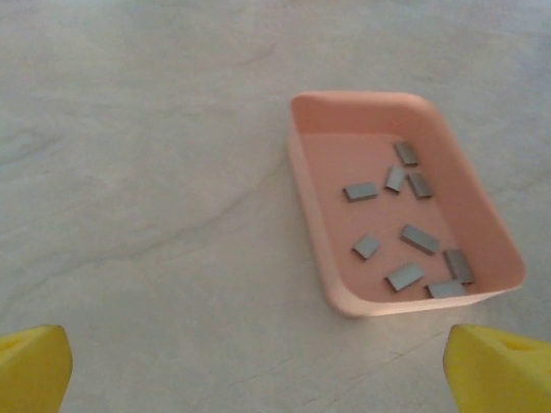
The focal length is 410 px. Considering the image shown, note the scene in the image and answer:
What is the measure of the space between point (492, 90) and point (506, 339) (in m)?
0.450

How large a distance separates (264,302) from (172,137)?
6.21 inches

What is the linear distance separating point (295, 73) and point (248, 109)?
78 millimetres

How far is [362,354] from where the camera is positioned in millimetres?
259

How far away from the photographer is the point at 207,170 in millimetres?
318

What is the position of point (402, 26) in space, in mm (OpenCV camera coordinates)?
(159, -226, 505)

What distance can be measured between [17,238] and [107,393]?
118mm

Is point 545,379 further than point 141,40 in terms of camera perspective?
No

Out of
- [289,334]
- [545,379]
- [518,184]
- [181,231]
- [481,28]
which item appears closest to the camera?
[545,379]

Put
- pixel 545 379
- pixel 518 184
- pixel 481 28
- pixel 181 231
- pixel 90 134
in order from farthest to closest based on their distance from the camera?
pixel 481 28, pixel 518 184, pixel 90 134, pixel 181 231, pixel 545 379

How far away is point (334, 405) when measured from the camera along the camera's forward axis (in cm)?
23.9

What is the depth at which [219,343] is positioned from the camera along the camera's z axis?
0.804 ft

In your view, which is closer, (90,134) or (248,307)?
(248,307)

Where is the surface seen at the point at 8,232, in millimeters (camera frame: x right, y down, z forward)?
(-177, 17, 257)

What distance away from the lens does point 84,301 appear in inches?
9.54

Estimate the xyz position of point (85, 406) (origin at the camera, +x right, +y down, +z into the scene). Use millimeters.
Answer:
(-102, 107, 212)

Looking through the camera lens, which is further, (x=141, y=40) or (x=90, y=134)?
(x=141, y=40)

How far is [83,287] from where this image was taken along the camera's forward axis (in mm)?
247

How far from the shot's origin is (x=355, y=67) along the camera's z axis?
435 millimetres

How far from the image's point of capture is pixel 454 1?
57.3 cm

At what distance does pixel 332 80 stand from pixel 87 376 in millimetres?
338

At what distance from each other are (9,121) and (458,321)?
0.369 meters

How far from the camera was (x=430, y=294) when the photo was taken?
11.33 inches
